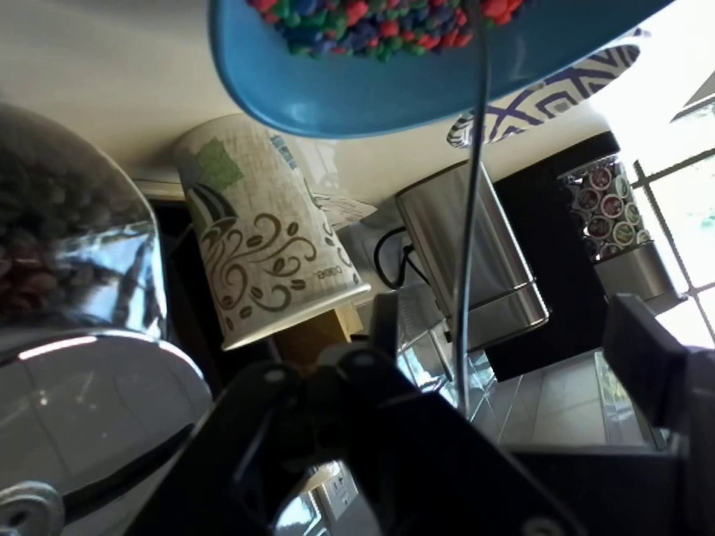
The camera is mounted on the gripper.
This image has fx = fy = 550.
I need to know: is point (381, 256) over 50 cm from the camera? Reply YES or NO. YES
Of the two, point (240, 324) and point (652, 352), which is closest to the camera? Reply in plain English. Checking point (240, 324) against point (652, 352), the one with less depth is point (652, 352).
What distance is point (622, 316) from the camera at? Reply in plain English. Judging by eye, point (622, 316) is 15.1 cm from the camera.
